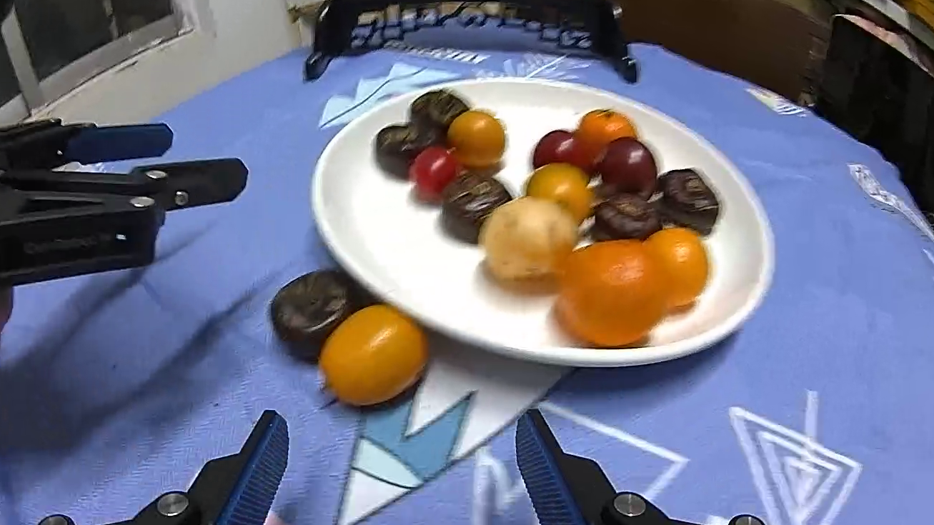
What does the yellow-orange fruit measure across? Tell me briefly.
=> Best guess: 0.039 m.
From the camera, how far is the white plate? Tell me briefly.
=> Depth: 0.221 m.
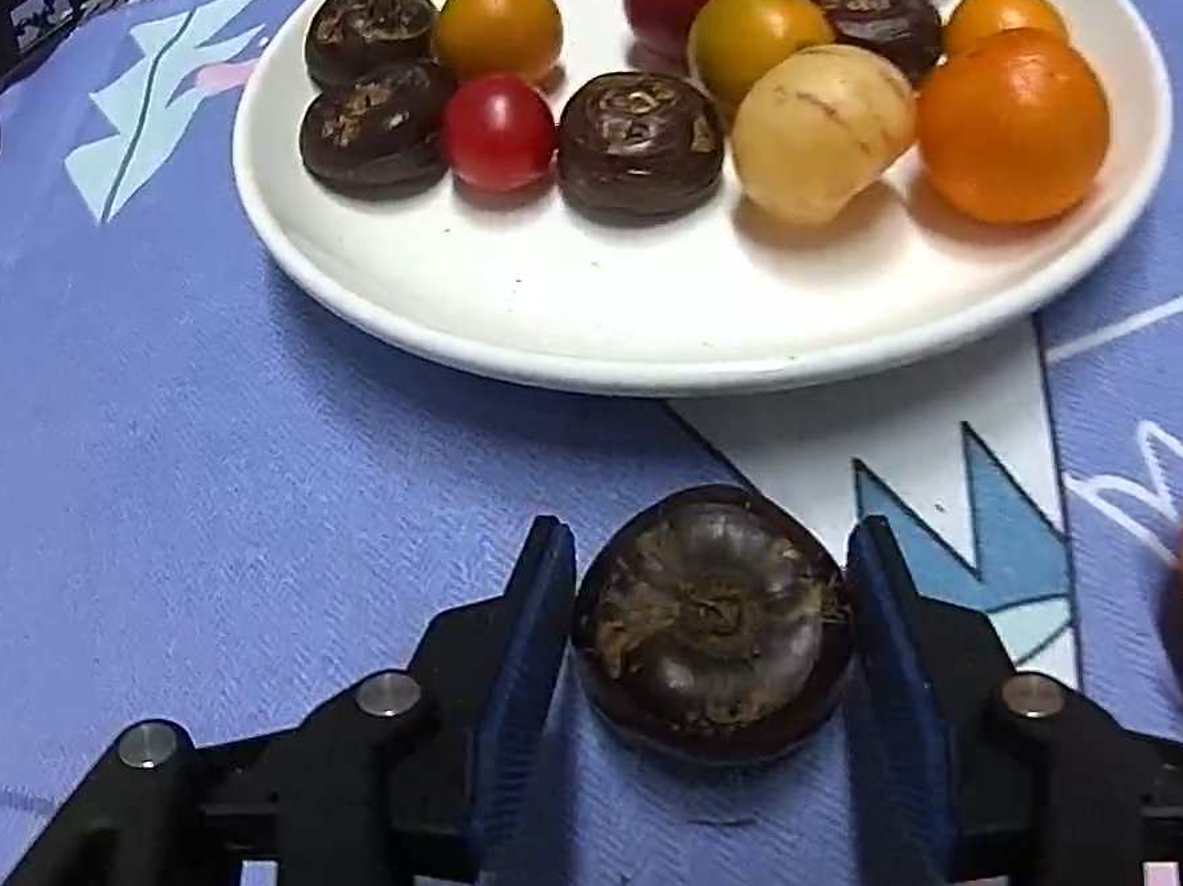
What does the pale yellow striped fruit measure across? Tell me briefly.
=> Best guess: 0.041 m.
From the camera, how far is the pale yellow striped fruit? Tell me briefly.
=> Depth: 0.157 m.
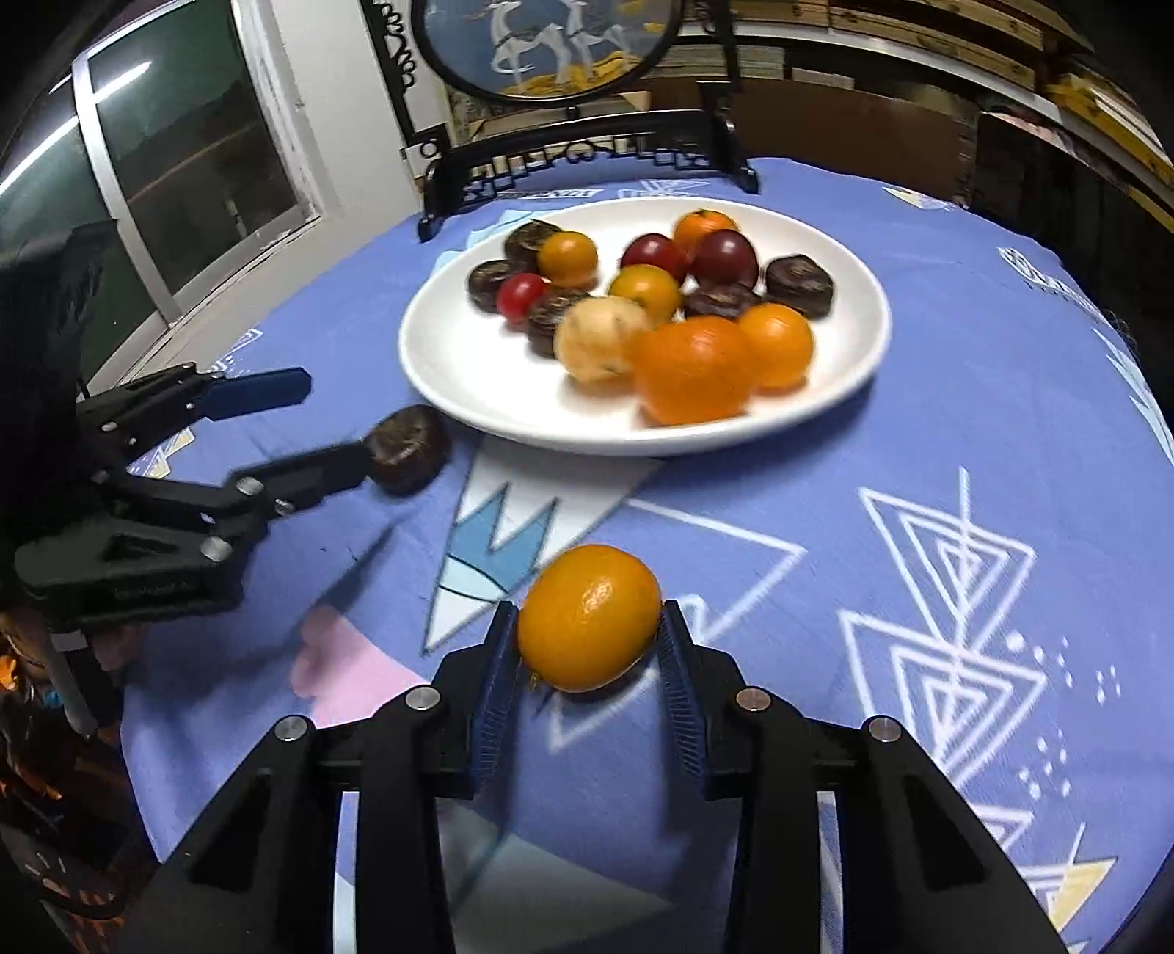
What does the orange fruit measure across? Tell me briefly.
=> Best guess: 0.039 m.
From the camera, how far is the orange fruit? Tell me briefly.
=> Depth: 0.103 m.
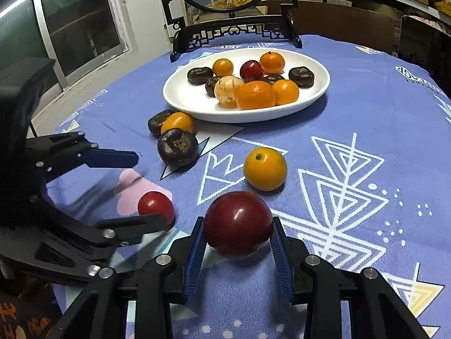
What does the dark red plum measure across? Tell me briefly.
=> Best guess: 0.037 m.
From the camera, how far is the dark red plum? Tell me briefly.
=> Depth: 0.097 m.
